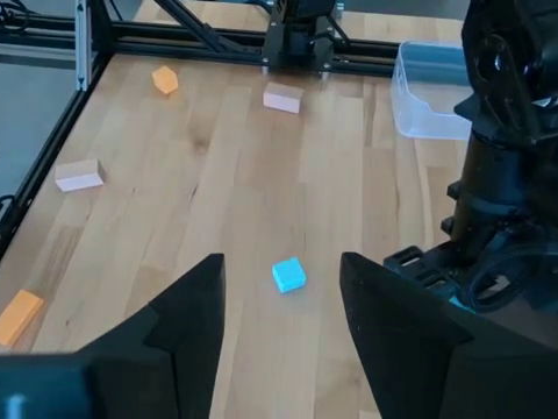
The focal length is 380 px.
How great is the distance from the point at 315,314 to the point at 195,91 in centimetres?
43.2

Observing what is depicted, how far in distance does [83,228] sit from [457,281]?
18.26 inches

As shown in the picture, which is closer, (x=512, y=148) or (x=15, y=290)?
(x=512, y=148)

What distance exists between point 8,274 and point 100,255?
12.3cm

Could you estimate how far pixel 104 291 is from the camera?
46.2cm

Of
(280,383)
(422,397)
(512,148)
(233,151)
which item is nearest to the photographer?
(422,397)

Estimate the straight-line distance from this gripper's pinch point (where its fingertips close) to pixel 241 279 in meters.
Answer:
0.379

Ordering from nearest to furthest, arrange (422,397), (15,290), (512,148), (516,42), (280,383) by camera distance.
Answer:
(422,397), (516,42), (512,148), (280,383), (15,290)

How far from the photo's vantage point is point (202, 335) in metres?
0.073

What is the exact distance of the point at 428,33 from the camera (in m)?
0.744

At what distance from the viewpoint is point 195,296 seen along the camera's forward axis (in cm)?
7.5

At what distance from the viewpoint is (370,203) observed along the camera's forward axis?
1.790ft

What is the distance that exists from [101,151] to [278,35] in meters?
0.374

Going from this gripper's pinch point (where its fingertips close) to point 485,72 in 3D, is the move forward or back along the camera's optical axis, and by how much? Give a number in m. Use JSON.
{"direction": "forward", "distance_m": 0.137}

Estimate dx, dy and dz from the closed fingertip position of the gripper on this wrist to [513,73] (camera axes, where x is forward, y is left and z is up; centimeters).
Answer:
(12.2, -13.7, 9.9)

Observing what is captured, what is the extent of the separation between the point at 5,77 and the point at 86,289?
2056 mm

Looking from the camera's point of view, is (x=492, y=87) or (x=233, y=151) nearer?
(x=492, y=87)

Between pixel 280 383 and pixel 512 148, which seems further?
pixel 280 383

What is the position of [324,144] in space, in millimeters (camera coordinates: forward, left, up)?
(599, -71, 102)

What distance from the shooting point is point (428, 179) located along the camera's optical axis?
0.571m

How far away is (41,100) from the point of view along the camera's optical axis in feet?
5.945

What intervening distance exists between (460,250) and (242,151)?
0.354m

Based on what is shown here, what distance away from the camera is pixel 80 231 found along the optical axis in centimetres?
50.5

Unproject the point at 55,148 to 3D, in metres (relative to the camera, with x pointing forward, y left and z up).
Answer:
(0.575, 0.361, 0.098)

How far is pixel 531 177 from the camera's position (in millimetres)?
265

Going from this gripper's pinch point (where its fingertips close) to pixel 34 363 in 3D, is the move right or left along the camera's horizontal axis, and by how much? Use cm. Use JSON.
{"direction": "left", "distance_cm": 2.4}

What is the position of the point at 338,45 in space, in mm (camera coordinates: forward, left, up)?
(697, -109, 300)
